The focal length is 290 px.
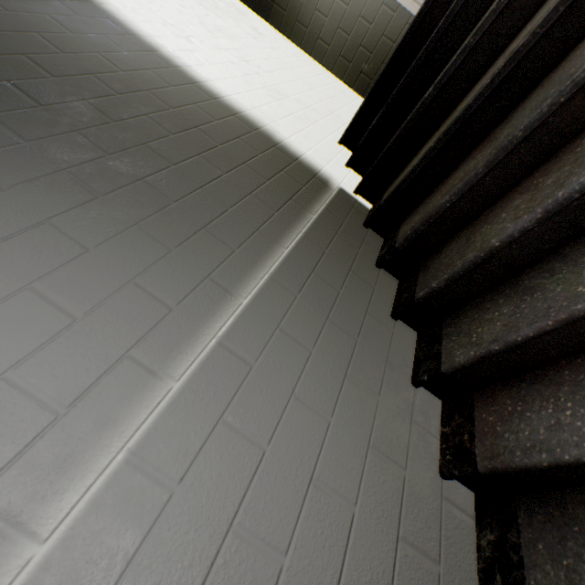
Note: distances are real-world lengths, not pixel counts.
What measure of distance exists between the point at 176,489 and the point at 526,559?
1048mm

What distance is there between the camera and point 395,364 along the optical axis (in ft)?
4.37

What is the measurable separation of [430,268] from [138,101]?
1754 mm

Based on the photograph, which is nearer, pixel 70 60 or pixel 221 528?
pixel 221 528

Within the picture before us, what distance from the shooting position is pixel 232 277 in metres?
1.18

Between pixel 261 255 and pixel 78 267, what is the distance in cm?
68

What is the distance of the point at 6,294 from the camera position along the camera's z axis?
795mm

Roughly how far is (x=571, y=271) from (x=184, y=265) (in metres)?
1.32

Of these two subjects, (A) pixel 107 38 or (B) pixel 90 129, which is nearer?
(B) pixel 90 129

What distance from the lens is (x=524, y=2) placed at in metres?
1.32

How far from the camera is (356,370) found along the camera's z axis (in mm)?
1208

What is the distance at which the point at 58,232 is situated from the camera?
0.96 m

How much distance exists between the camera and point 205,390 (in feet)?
2.92

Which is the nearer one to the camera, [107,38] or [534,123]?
[534,123]

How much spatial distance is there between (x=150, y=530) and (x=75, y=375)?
1.37 feet

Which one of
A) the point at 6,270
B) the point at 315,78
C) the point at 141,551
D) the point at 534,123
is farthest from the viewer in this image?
the point at 315,78

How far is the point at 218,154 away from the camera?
1616 millimetres

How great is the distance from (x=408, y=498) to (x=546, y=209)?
108 cm

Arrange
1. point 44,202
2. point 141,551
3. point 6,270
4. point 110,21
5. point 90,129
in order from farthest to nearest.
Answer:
point 110,21
point 90,129
point 44,202
point 6,270
point 141,551

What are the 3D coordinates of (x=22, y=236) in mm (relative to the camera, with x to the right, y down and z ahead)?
(-830, -173, 898)

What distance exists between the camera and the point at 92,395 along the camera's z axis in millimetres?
758

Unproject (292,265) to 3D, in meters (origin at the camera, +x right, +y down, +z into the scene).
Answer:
(0.00, -0.13, 1.39)

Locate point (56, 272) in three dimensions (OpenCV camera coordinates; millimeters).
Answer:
(-714, -59, 884)
